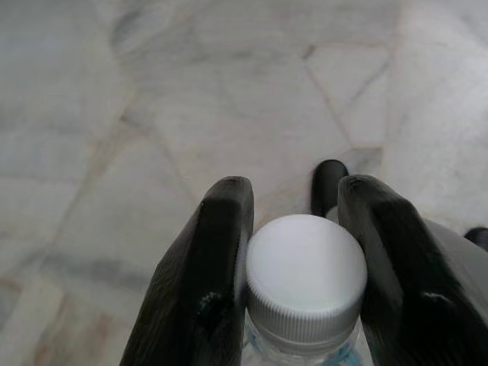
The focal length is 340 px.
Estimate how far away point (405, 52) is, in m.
0.660
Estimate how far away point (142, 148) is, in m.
0.690
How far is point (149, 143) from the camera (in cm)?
68.9
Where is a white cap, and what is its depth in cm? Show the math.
Position in the image: (306, 263)
Edges: (249, 286), (365, 281)
Size in pixels = √((365 − 249)² + (286 − 281)²) = 116 px
Physical size ≈ 2.4 cm
Depth = focal length × physical size ÷ size in pixels = 340 × 2.4 ÷ 116 = 7.0 cm
